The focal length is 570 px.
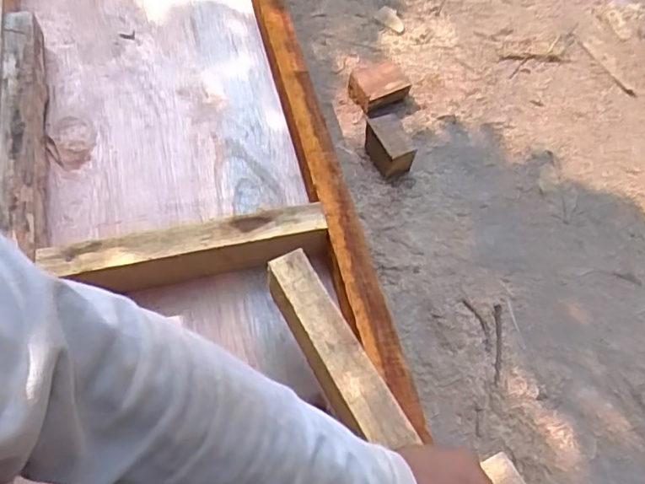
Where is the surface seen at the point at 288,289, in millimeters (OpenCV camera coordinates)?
(-30, 42, 508)

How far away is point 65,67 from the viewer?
0.774 metres

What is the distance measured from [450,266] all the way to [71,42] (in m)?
0.600

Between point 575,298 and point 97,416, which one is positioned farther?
point 575,298

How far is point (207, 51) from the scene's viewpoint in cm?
80.8

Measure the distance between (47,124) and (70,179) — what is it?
85 mm

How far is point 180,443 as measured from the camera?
0.877 ft

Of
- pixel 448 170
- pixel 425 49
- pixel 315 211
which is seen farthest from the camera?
pixel 425 49

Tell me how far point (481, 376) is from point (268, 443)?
15.64 inches

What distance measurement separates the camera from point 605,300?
2.306ft

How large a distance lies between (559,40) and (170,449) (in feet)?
2.937

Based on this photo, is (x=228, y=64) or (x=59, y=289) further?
(x=228, y=64)

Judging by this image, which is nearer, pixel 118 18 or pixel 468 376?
pixel 468 376

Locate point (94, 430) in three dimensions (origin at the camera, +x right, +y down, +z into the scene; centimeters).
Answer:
(-9.8, 8.1, 24.5)

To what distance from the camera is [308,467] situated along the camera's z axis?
0.318 m

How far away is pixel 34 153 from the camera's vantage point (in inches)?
25.46

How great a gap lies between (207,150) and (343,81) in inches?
10.09

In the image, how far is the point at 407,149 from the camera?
0.733 metres

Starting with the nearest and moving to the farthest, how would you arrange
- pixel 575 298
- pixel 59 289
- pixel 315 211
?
pixel 59 289, pixel 315 211, pixel 575 298

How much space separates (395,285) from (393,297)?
17mm

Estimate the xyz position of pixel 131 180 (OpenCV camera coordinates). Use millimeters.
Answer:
(-232, -74, 693)

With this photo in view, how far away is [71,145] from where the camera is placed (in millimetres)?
714

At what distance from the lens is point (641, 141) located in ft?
2.681
